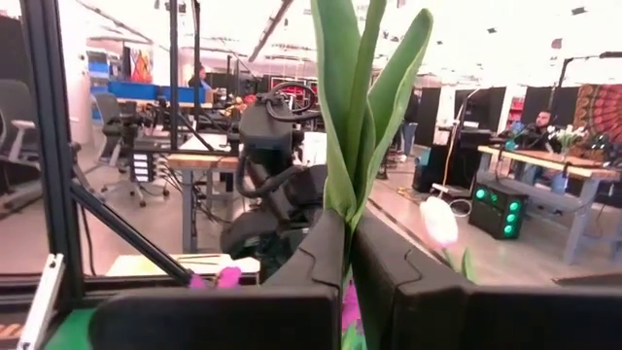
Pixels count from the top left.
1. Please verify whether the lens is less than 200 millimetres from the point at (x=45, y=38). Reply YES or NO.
NO
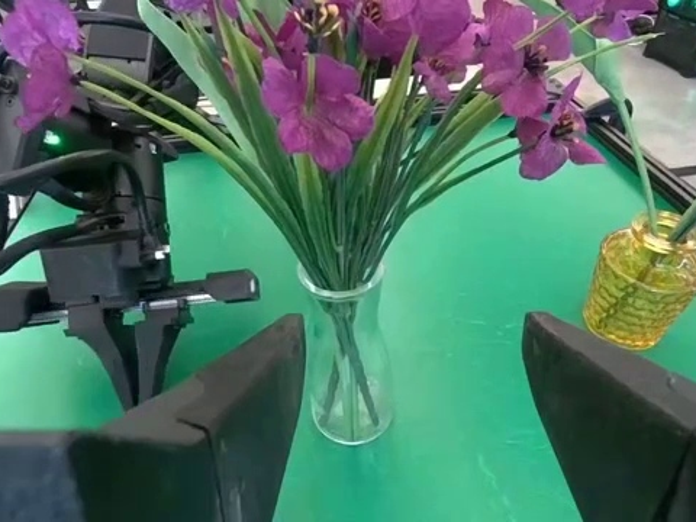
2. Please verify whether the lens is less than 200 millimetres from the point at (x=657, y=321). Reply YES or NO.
NO
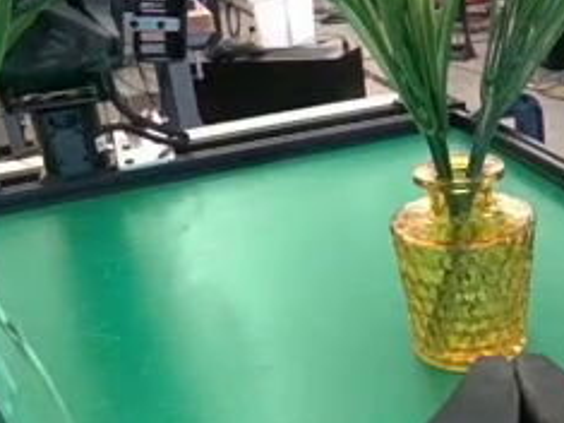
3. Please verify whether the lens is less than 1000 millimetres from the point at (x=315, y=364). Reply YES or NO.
YES
